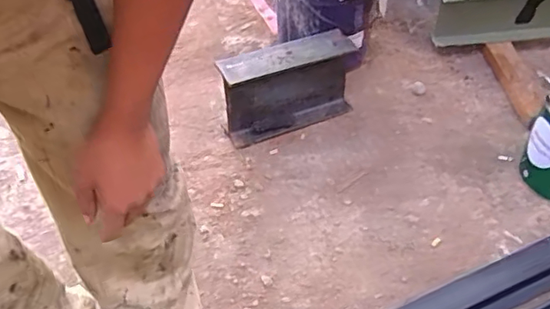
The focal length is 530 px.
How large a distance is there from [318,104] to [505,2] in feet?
1.913

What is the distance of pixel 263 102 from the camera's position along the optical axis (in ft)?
4.300

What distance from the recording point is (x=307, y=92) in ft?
4.621

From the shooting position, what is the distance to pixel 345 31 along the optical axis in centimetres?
139.1

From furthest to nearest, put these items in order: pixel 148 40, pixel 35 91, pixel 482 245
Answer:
pixel 482 245 > pixel 35 91 > pixel 148 40

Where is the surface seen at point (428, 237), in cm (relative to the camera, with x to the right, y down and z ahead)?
(32.4, 17.5, 112.0)

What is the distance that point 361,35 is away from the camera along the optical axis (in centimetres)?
141.3

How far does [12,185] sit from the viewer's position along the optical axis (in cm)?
131.1

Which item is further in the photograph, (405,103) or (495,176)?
(405,103)

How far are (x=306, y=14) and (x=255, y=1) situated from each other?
52.9 centimetres

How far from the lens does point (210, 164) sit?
130.9 cm

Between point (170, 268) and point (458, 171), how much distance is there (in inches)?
29.51

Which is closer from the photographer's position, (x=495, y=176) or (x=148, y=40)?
(x=148, y=40)

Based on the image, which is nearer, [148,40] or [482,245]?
[148,40]

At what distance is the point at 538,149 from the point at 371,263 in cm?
43.7

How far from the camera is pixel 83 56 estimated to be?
55.4 cm

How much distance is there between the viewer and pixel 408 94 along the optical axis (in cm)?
145.3

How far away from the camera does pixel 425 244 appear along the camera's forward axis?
1.107m

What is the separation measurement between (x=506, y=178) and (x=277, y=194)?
525 millimetres

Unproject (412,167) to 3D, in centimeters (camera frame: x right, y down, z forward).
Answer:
(32.8, 3.0, 126.9)

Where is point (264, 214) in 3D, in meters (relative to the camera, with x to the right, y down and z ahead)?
(-0.023, 0.135, 1.190)

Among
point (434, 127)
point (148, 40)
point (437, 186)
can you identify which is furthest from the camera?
point (434, 127)

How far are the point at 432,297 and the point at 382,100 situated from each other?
2.229ft
